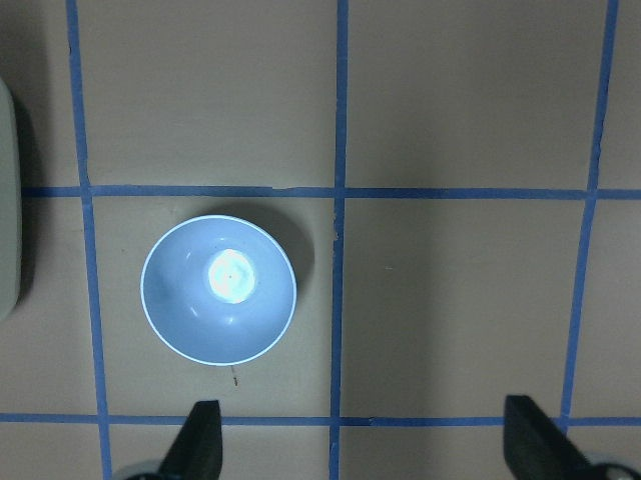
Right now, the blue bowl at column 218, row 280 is thirty-two centimetres from the gripper tips.
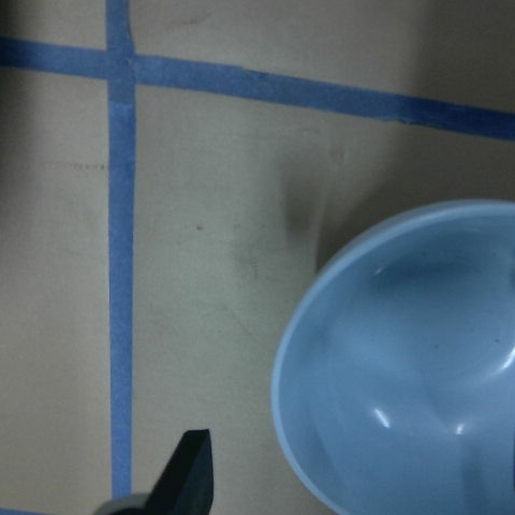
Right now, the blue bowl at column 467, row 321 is eight centimetres from the gripper tips.
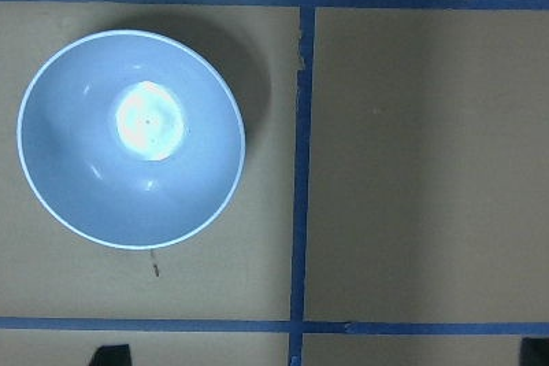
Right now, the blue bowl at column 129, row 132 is twenty-nine centimetres from the gripper tips.
